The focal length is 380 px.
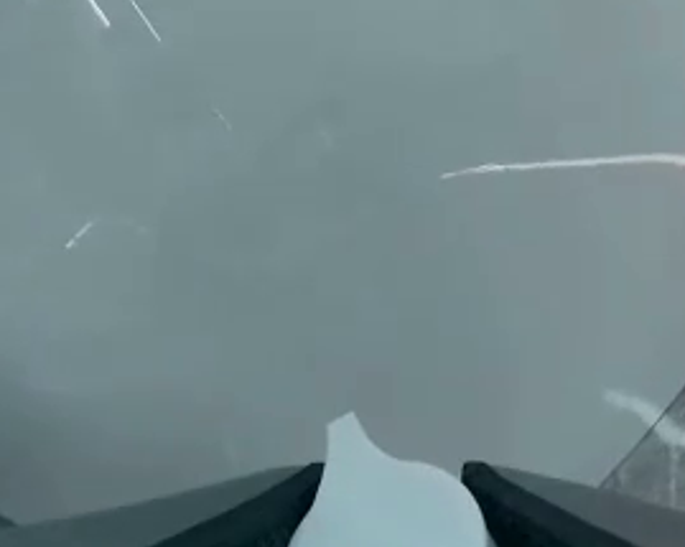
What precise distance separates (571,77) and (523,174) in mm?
69

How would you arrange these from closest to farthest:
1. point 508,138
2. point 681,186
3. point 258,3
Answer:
point 258,3, point 508,138, point 681,186

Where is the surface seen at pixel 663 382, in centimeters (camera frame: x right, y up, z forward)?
(30.8, -10.7, 28.8)

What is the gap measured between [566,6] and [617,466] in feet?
1.299

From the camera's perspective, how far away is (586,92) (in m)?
0.196

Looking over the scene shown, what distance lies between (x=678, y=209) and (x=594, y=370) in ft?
0.497

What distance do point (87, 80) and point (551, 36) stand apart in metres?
0.236

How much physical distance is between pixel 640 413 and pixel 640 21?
13.37 inches

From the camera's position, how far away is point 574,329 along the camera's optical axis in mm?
245

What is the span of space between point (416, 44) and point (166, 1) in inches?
4.59

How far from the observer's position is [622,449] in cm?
29.5

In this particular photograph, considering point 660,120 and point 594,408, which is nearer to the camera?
point 660,120

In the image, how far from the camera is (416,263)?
20.8cm

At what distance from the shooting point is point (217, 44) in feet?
0.513

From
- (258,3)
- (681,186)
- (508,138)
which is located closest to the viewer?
(258,3)

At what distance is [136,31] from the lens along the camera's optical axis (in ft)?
0.481

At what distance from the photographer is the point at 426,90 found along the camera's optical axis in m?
0.178

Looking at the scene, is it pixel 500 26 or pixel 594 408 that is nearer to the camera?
pixel 500 26

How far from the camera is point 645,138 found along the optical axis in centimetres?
21.6

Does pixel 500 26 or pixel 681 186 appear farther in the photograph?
pixel 681 186

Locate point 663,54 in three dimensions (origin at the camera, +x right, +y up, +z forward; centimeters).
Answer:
(22.7, 16.5, 20.1)

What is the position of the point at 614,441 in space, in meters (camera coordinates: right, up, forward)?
(0.254, -0.160, 0.290)

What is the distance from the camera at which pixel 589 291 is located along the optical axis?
0.785 ft
